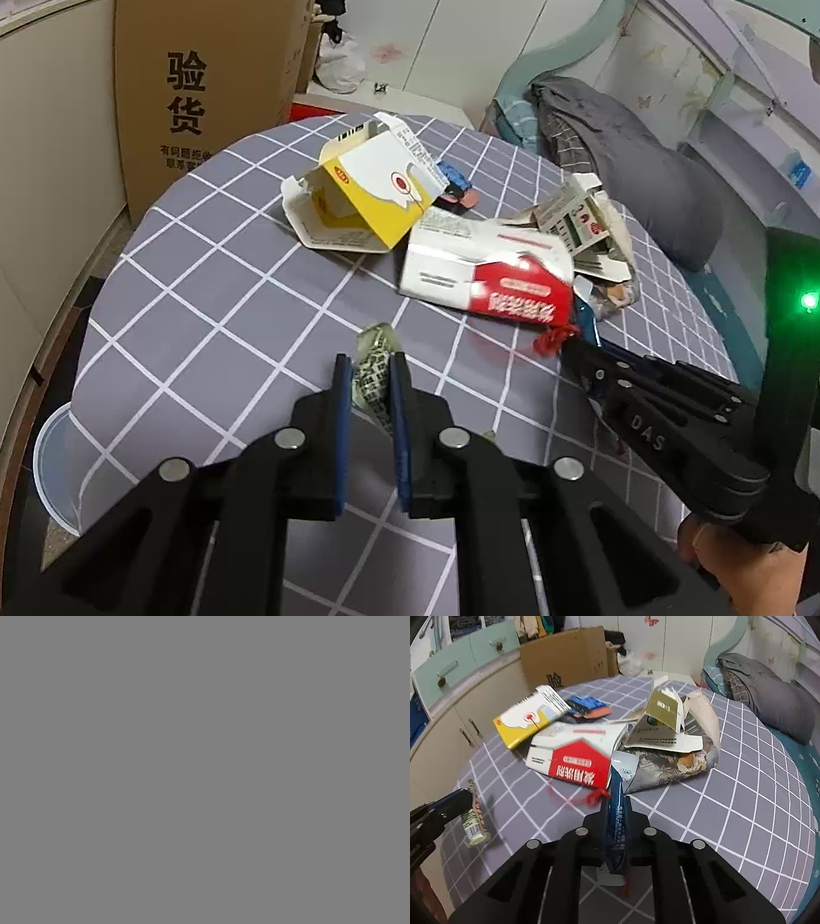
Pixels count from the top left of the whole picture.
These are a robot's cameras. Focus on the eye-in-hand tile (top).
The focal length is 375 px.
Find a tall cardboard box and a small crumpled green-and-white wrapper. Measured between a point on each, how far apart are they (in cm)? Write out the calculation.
Tall cardboard box: pixel (205, 65), depth ≈ 69.6 cm
Small crumpled green-and-white wrapper: pixel (373, 355), depth ≈ 13.3 cm
Offset in the image plane ≈ 61.6 cm
Depth offset = 69.6 - 13.3 = 56.3 cm
Distance = √(offset in the image plane² + depth offset²) = √(61.6² + 56.3²) = 83.5 cm
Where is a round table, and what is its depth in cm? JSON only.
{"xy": [218, 303], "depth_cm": 16.6}
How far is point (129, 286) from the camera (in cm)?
15.6
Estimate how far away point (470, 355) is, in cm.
18.6
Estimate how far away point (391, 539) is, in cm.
11.4
